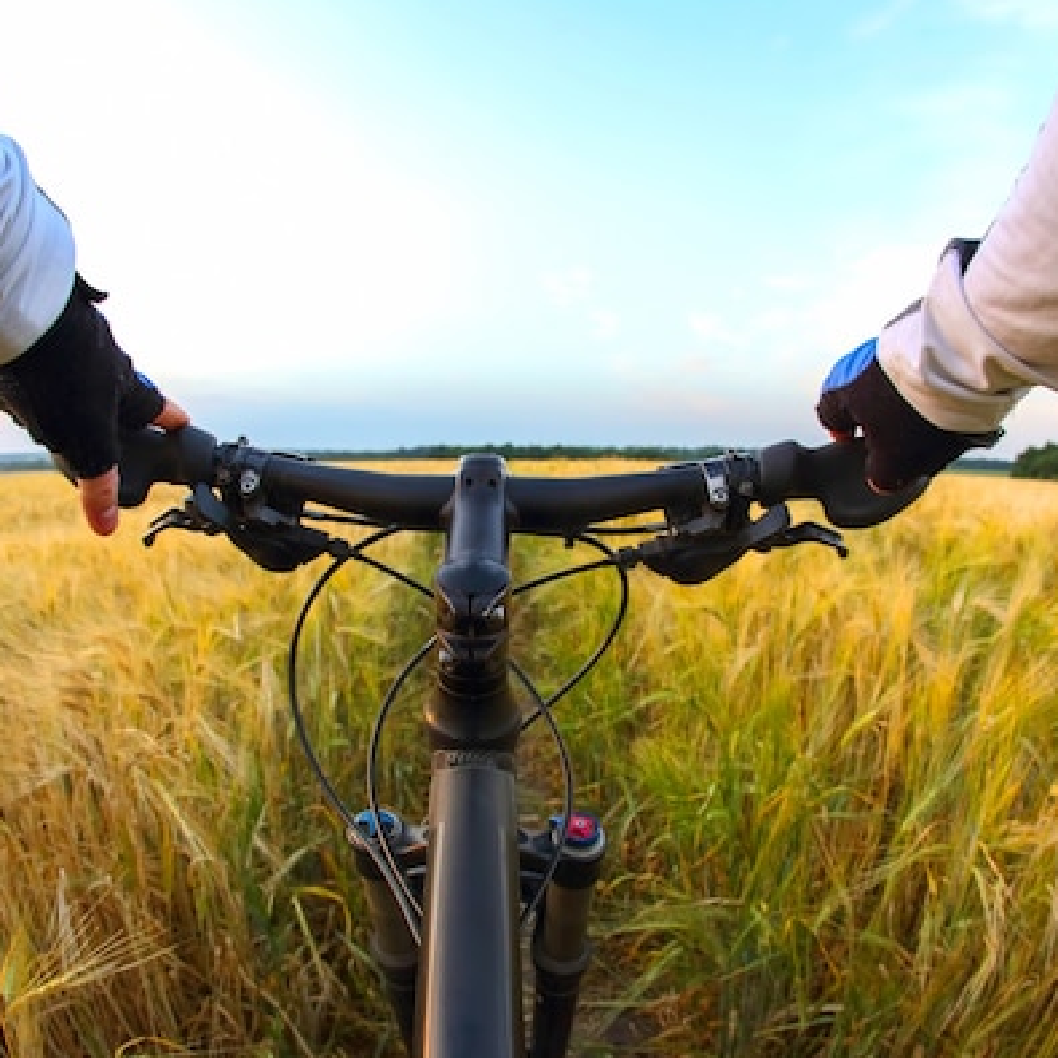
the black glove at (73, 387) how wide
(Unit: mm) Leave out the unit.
102

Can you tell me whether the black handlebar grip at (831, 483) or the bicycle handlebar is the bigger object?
bicycle handlebar

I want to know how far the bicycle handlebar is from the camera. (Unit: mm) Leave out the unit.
750

